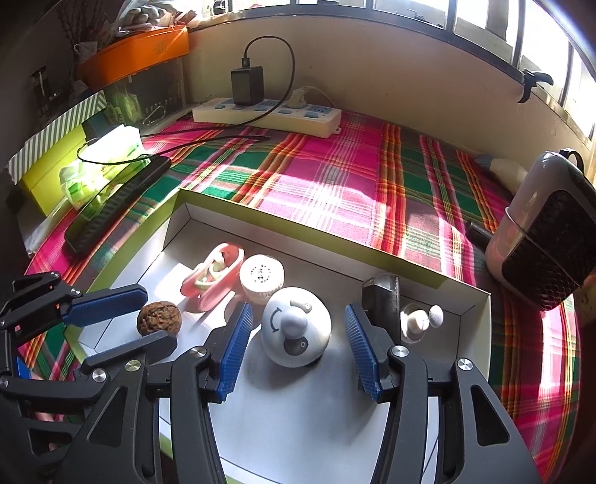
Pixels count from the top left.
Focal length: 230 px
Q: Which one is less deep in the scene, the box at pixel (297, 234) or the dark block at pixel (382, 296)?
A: the dark block
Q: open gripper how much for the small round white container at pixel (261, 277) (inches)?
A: 1.1 in
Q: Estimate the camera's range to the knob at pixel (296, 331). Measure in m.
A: 0.111 m
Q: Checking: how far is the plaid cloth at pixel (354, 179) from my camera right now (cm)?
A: 23.0 cm
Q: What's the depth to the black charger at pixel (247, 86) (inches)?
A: 11.3 in
